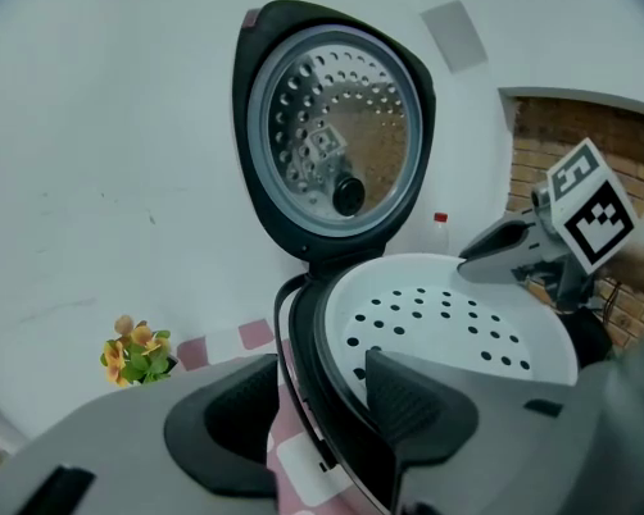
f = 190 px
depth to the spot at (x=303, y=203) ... 19.6 cm.
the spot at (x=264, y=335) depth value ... 37.6 cm.
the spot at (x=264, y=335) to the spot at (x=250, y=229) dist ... 21.6 cm.
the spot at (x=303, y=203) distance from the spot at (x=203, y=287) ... 27.2 cm.
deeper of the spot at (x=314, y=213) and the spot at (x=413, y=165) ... The spot at (x=413, y=165).
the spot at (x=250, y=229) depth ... 34.3 cm.
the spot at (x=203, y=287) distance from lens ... 33.2 cm.
